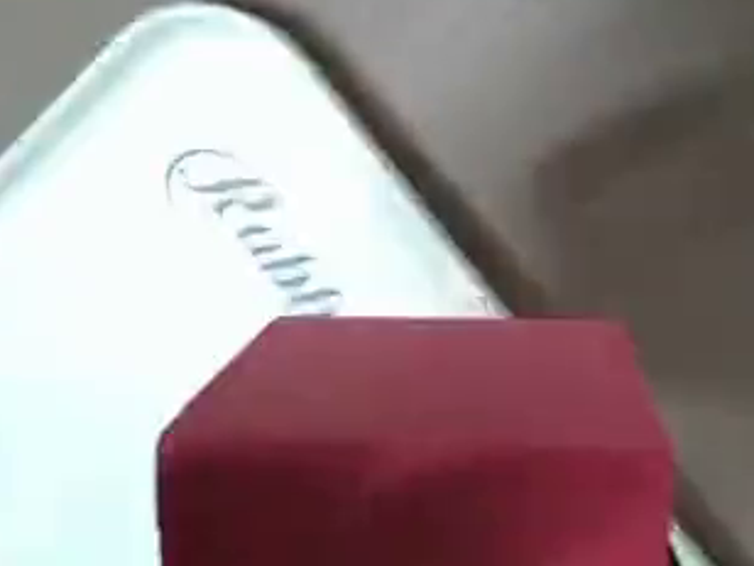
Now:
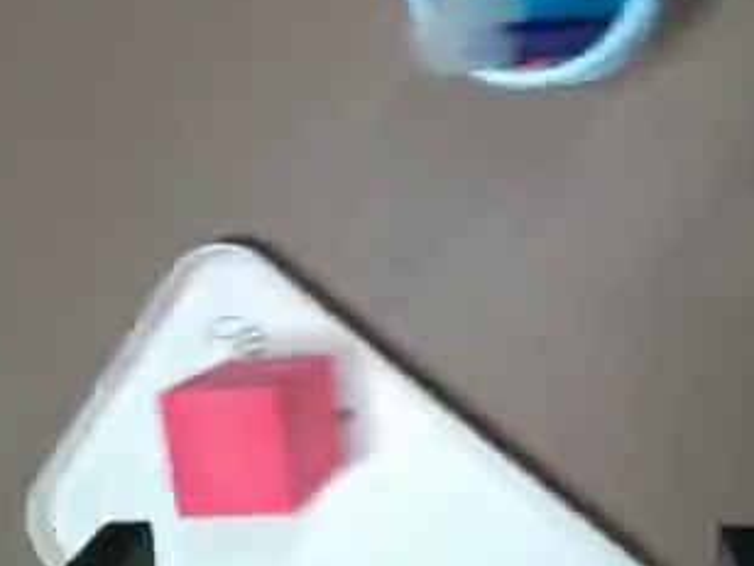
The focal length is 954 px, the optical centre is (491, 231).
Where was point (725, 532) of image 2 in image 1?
on the gripper
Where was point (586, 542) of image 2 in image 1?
out of view
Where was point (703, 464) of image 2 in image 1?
out of view
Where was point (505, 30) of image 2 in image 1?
out of view
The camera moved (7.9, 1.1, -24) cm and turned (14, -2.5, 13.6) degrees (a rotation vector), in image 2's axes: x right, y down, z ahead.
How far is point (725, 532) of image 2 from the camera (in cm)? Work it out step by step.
In image 1: it moves with the camera, so can't triangulate
Estimated depth: about 13.7 cm
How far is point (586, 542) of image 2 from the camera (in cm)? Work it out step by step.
In image 1: out of view, so can't triangulate
Estimated depth: about 44.9 cm
